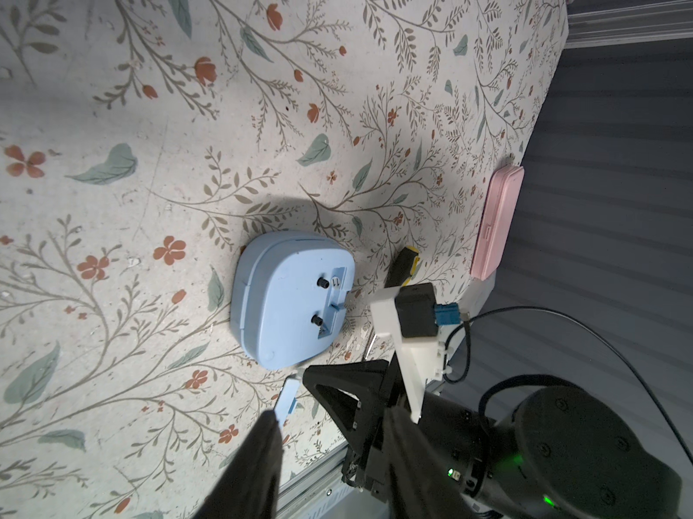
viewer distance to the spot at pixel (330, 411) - 25.4 cm.
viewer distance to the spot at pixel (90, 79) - 11.6 cm.
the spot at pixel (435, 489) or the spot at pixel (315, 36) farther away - The spot at pixel (315, 36).
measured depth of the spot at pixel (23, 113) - 10.5 cm.
